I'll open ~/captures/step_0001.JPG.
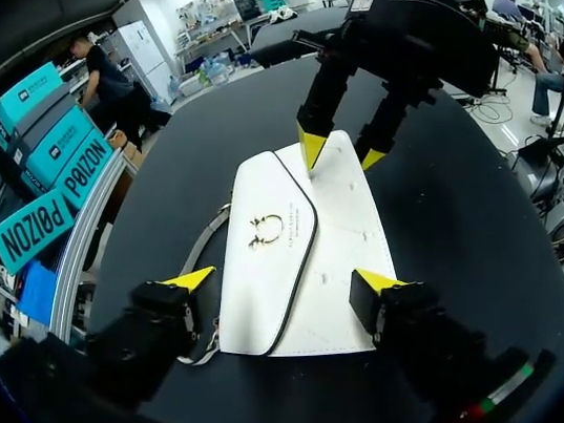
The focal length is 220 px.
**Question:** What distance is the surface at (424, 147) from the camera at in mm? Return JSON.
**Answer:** {"estimate_mm": 245}

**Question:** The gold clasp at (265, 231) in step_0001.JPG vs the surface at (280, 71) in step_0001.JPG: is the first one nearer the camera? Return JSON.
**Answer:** {"estimate": true}

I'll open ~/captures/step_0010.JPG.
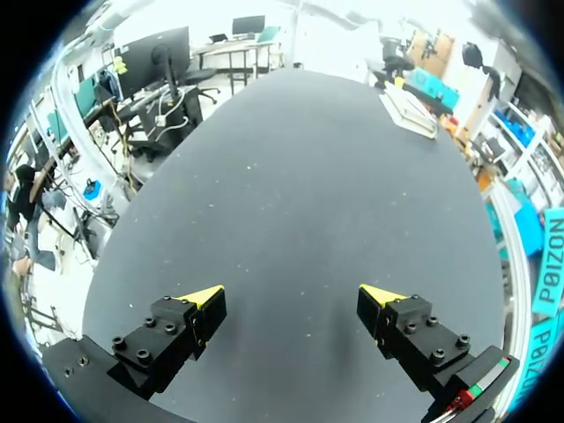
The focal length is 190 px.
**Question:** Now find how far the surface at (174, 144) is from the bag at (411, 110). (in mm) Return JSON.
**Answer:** {"estimate_mm": 1268}

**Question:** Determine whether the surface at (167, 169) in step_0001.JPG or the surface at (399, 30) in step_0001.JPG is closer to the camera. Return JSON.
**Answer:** {"estimate": "surface at (399, 30) in step_0001.JPG"}

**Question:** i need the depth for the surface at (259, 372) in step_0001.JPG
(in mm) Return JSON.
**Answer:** {"estimate_mm": 166}

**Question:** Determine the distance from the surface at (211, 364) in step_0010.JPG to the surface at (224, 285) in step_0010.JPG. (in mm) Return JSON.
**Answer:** {"estimate_mm": 79}

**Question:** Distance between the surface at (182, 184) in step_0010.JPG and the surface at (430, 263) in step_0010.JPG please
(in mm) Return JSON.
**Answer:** {"estimate_mm": 342}

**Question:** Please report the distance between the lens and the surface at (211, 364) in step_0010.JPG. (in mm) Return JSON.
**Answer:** {"estimate_mm": 118}

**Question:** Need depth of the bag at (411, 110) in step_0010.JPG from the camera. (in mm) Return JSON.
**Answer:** {"estimate_mm": 347}

